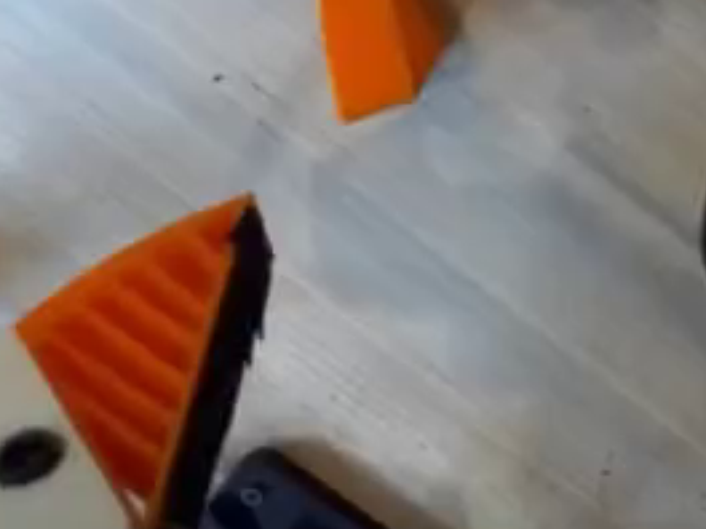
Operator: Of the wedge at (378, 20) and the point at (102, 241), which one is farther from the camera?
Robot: the point at (102, 241)
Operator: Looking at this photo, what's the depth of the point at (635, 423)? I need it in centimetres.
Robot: about 34.3 cm
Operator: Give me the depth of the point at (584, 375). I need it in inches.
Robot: about 13.4 in
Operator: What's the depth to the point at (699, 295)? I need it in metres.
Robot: about 0.326 m
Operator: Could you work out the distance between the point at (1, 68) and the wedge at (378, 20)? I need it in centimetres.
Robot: about 16.0 cm
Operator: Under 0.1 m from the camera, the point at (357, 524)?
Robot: no
